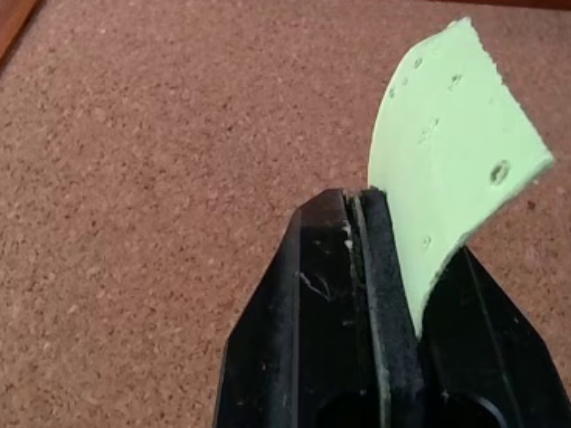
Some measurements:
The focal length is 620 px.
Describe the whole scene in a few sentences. A black gripper reaches in from the bottom of the view and holds a thin, curved, pale green piece with a few small holes and marks in it. Behind it is a brown, speckled surface that looks like cork. Strips of reddish-brown edging show along the top and in the upper left corner.
How long would a straight line from the green note @ x=453, y=152 to pixel x=303, y=37 be? 20 cm
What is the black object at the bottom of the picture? It is a gripper with black fingers.
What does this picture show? It shows a black gripper pinching a pale green, bent sheet-like piece in front of a brown cork-like surface.
